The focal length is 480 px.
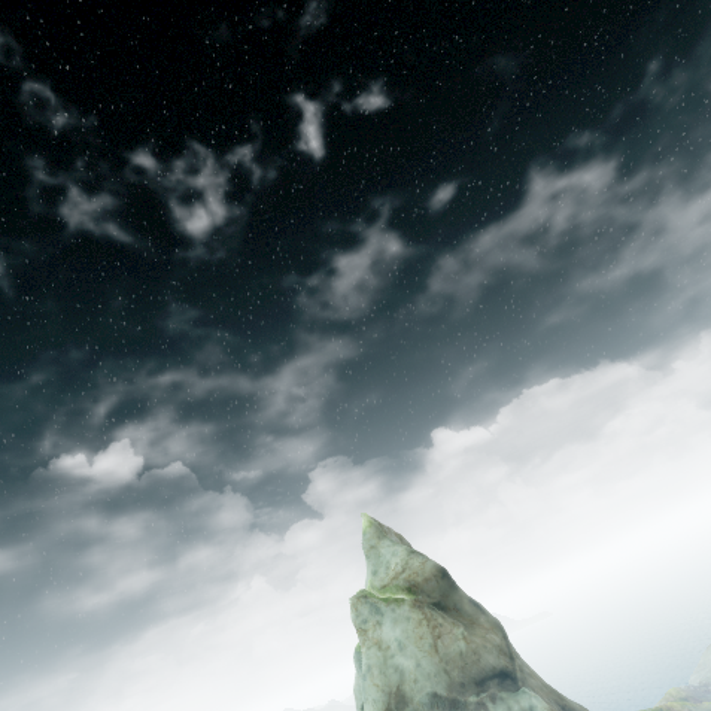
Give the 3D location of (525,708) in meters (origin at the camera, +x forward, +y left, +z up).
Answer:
(35.62, -12.08, -24.46)

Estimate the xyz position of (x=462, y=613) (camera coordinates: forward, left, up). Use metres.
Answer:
(41.77, -9.15, -21.18)

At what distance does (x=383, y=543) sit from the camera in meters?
46.5

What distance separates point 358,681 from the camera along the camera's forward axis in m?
45.6

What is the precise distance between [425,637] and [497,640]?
228 inches

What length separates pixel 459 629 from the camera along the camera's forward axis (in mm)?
39533

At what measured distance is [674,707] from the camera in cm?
6032

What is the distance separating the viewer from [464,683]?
122 ft

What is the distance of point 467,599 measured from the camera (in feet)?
140

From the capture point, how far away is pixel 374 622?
4100 centimetres

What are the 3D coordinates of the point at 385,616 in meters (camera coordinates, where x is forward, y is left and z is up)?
(41.01, -2.61, -20.97)

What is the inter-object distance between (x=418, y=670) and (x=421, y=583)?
6.26m

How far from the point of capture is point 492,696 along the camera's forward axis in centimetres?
3668

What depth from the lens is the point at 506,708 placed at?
118 feet

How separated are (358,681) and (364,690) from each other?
8168 millimetres
